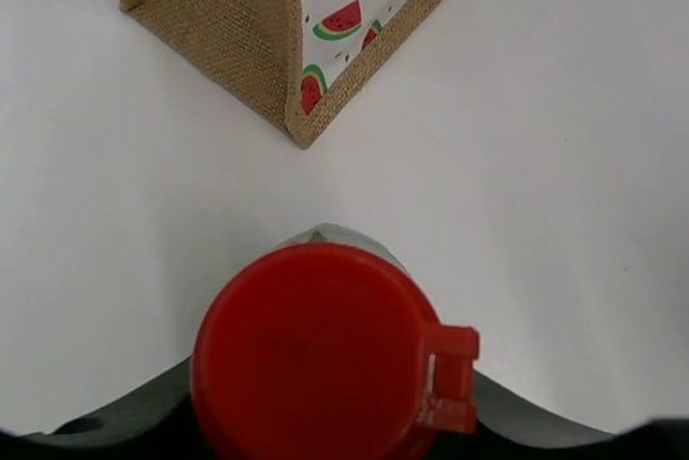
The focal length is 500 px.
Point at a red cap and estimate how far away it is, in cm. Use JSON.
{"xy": [329, 374], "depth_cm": 7.1}
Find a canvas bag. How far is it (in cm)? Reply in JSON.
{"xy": [291, 34], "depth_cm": 20.0}
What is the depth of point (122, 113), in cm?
27.1
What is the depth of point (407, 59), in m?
0.289
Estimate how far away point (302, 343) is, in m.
0.072
